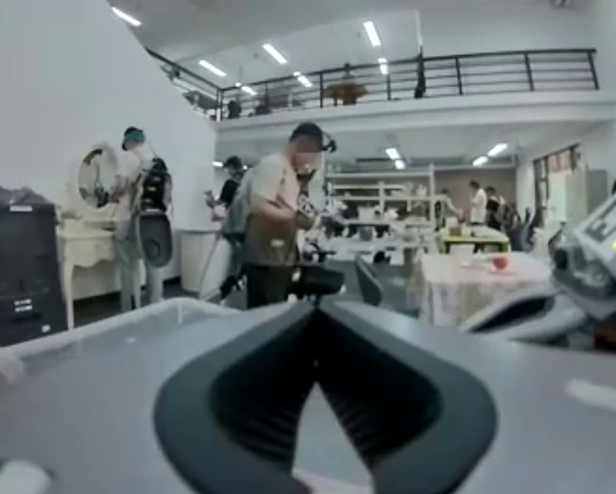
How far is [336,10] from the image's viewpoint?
4797 mm

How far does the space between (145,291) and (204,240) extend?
1004 millimetres

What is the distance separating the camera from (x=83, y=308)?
2221mm

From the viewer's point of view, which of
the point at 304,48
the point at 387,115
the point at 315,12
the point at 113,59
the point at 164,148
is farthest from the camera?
the point at 304,48

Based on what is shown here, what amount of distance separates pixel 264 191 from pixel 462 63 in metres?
5.14

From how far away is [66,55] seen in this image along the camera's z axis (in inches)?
66.15

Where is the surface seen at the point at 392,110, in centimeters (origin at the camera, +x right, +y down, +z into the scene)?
(132.7, -204.0, 389.6)

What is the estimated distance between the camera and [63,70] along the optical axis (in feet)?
5.60

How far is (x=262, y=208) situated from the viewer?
4.738ft

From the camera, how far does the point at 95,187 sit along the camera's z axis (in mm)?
2315

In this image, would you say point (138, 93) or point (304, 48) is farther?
point (304, 48)

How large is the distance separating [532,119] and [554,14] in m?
3.07

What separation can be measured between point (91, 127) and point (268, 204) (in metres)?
2.15

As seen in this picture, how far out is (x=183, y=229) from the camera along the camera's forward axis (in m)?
3.50

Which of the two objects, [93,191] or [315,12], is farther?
[315,12]

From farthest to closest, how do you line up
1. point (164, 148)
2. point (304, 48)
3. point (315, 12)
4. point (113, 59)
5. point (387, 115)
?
point (304, 48) > point (315, 12) > point (387, 115) > point (164, 148) > point (113, 59)

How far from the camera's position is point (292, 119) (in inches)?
189.45

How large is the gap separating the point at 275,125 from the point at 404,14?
3935mm

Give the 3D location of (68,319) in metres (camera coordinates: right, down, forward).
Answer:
(-1.806, 0.668, 1.881)

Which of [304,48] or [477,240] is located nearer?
[477,240]

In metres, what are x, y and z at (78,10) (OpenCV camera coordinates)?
(-2.208, -2.018, 1.586)

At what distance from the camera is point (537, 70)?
3619mm

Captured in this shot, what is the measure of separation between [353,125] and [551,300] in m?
4.65
